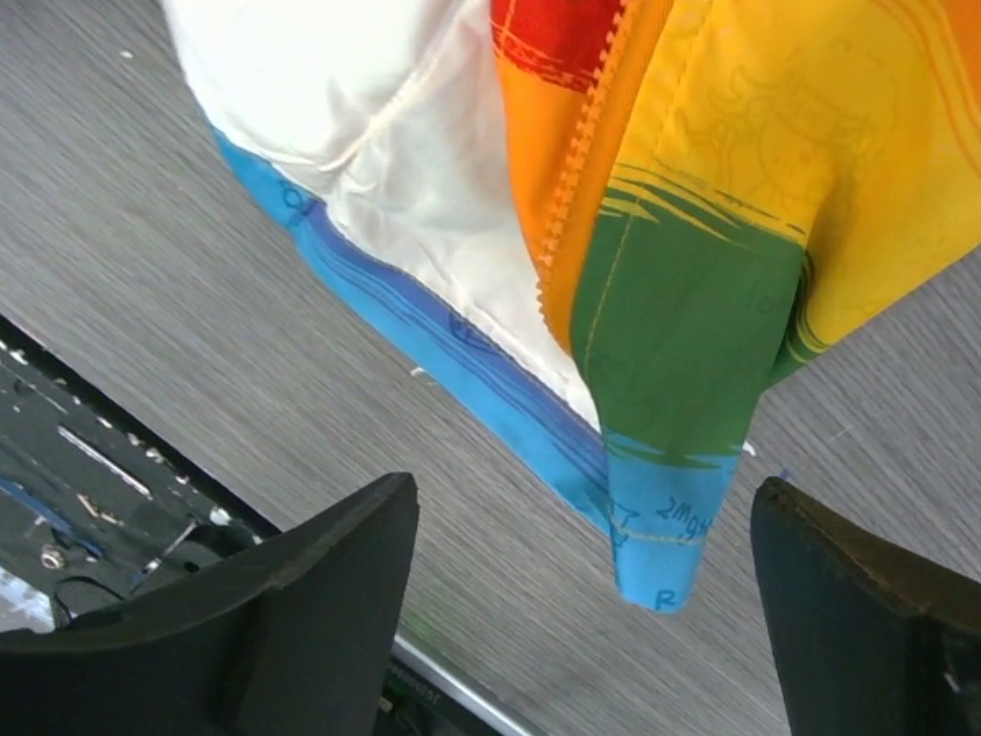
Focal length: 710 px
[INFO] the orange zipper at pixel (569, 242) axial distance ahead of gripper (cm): 3.6
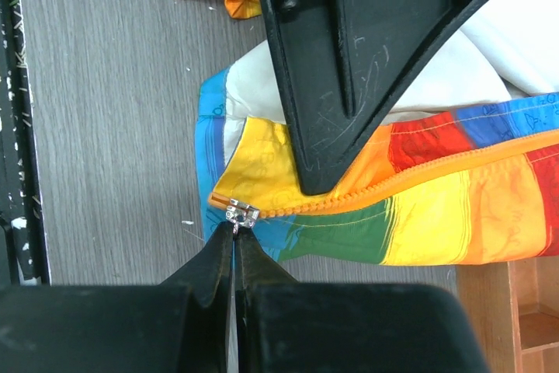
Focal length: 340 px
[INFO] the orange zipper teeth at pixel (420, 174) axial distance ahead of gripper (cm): 3.4
